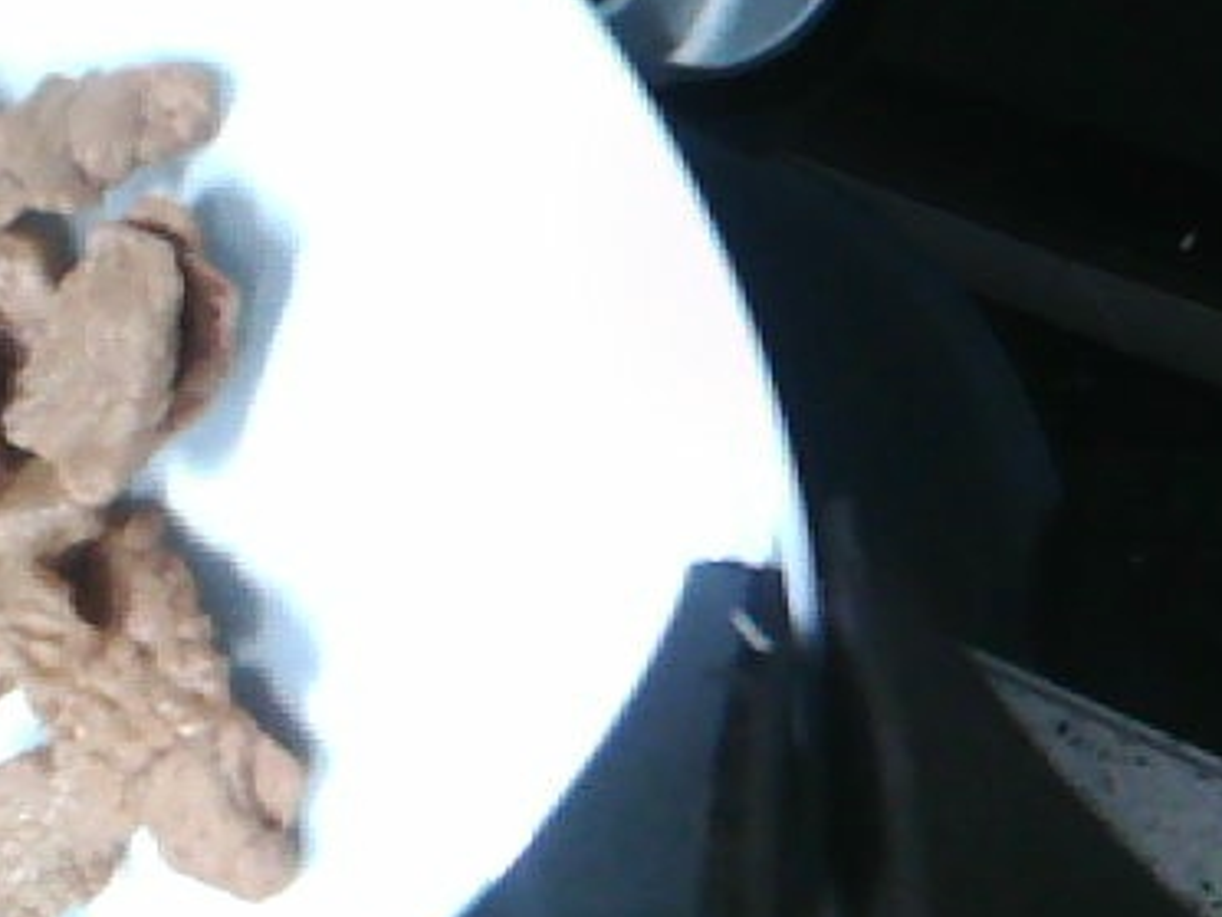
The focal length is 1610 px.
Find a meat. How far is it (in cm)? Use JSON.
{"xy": [77, 139], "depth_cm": 14.8}
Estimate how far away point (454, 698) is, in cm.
14.0
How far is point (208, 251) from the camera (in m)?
0.149
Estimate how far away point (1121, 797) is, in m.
0.196
